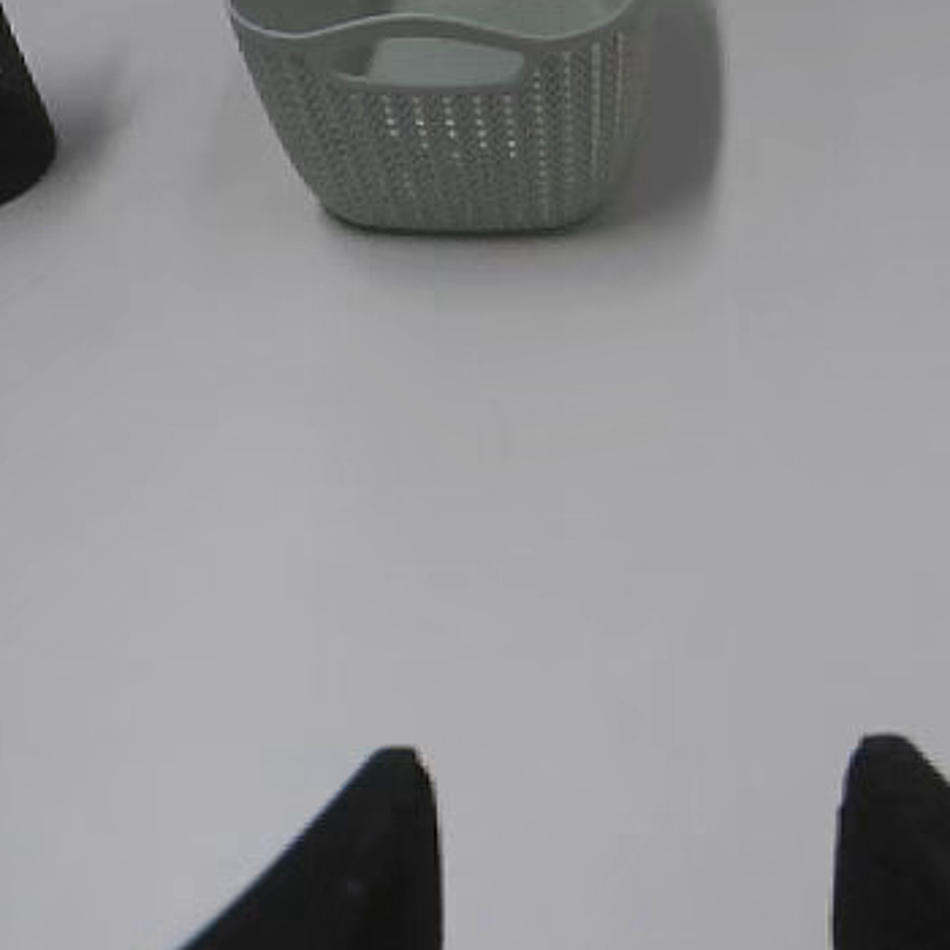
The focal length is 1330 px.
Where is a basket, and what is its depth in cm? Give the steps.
Position in the image: (443, 99)
Endpoints: (261, 97), (641, 97)
Apparent size = 641 − 261 = 380 px
Real size ≈ 13.4 cm
Depth = focal length × real size ÷ apparent size = 1330 × 13.4 ÷ 380 = 46.9 cm
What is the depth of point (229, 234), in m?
0.516
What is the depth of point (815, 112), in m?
0.556
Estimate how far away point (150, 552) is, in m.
0.416
